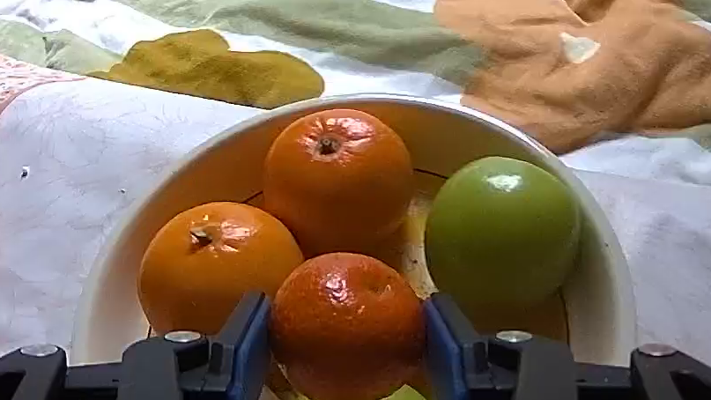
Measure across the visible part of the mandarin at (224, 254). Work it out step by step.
True size ≈ 5.9 cm
Opposite edges: (142, 308), (278, 220)
Size in the image = sqrt((278 - 142)^2 + (308 - 220)^2) = 162 px
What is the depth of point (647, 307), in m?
0.231
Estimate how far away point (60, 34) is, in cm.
75.5
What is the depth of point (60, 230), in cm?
30.7
